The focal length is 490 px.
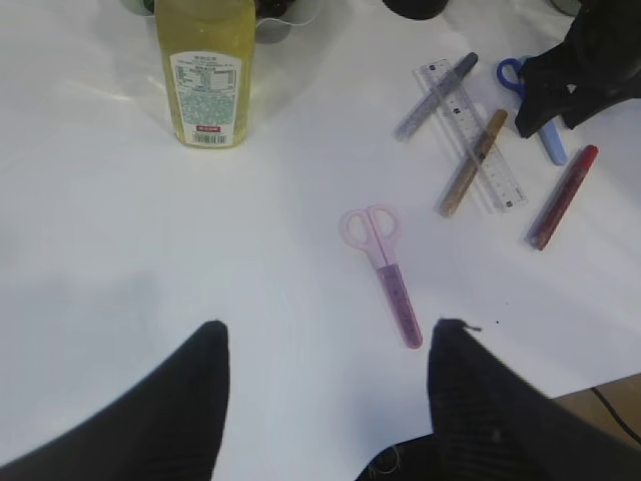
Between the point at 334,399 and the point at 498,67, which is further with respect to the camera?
the point at 498,67

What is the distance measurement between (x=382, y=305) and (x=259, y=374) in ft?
0.366

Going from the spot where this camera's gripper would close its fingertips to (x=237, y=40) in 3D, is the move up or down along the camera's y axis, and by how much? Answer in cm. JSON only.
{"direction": "up", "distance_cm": 14.3}

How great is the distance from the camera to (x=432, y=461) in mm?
373

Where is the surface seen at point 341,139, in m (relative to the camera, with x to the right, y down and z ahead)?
(0.018, -0.077, 0.447)

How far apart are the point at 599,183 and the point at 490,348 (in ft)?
0.684

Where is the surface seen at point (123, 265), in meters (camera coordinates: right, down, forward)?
(-0.150, 0.031, 0.375)

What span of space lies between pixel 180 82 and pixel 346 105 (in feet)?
0.574

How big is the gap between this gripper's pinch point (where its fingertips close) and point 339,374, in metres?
0.272

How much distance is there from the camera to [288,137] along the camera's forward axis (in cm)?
43.7

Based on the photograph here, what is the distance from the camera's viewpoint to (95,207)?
0.385 m

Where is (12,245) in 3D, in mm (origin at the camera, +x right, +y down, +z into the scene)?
(-227, 15, 365)

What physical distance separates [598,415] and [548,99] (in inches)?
10.70

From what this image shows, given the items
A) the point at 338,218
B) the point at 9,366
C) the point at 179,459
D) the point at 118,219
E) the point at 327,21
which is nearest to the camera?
the point at 179,459

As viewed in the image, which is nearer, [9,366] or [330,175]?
[9,366]

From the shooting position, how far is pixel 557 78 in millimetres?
427

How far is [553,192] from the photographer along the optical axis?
47.2cm

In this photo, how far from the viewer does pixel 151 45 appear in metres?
0.441

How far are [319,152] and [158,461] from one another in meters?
0.378

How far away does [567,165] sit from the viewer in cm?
48.6

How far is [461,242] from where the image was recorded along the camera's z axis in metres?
0.436

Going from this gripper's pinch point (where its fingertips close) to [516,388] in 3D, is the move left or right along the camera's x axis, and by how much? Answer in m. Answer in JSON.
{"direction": "right", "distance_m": 0.032}

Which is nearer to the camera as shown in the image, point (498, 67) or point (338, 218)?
point (338, 218)

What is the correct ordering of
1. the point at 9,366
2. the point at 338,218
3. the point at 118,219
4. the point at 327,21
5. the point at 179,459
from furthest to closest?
the point at 327,21 → the point at 338,218 → the point at 118,219 → the point at 9,366 → the point at 179,459

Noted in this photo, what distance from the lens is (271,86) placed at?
0.451 m

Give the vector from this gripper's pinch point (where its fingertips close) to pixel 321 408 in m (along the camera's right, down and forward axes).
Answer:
(-0.002, 0.105, 0.248)
